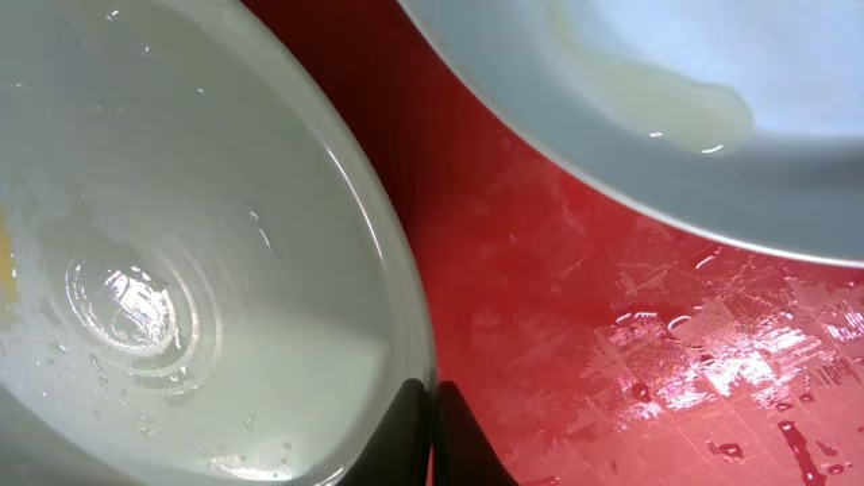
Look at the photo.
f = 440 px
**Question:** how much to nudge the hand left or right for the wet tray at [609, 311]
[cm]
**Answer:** 4.1 centimeters to the right.

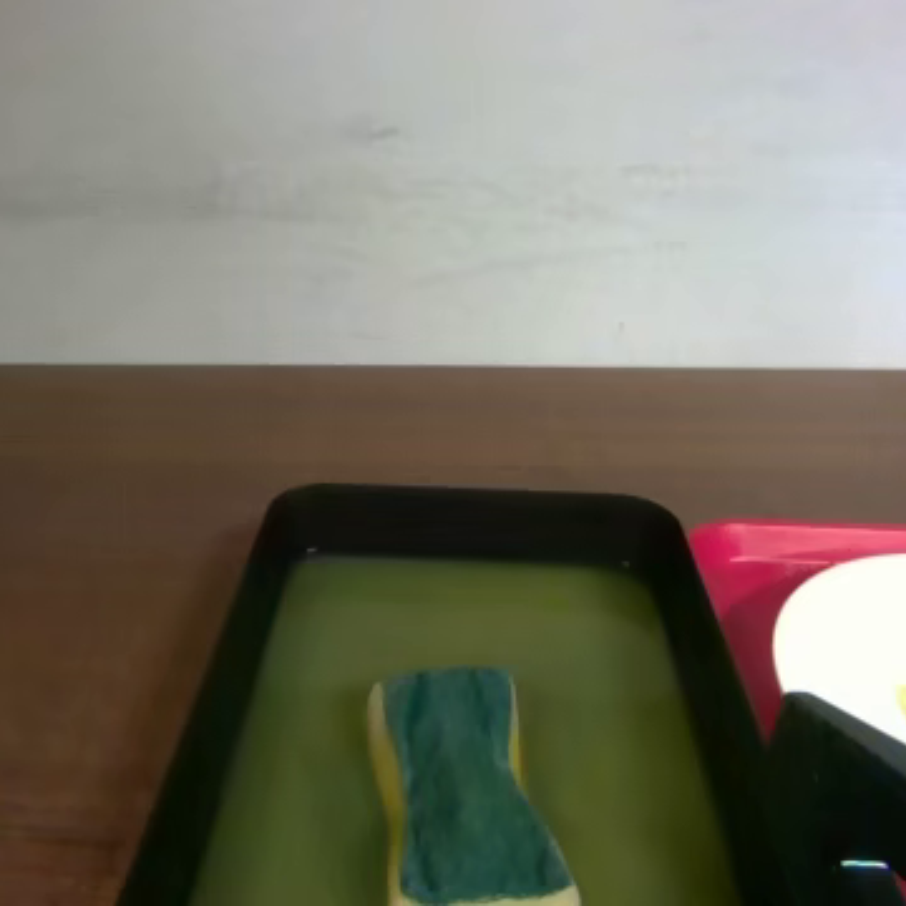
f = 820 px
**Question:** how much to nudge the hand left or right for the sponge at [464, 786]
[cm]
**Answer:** 3.0 centimeters to the right.

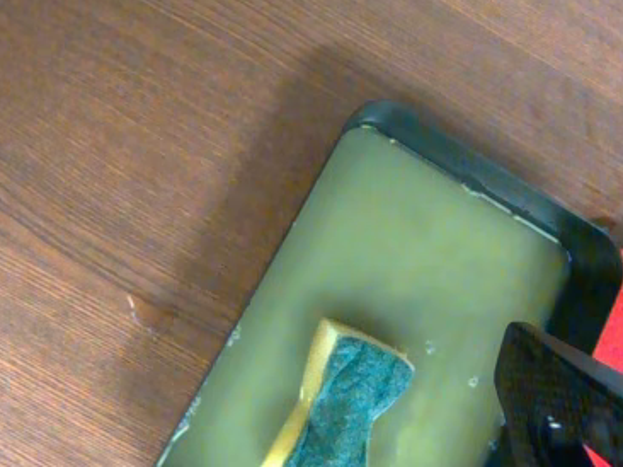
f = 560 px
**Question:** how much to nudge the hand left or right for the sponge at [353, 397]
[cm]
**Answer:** 6.8 centimeters to the right.

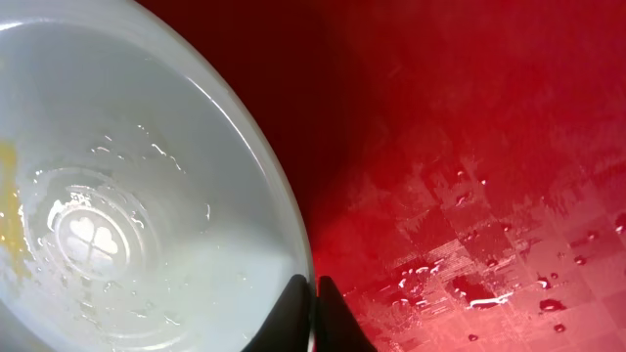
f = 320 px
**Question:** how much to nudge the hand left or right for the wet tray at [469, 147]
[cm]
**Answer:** 4.5 centimeters to the right.

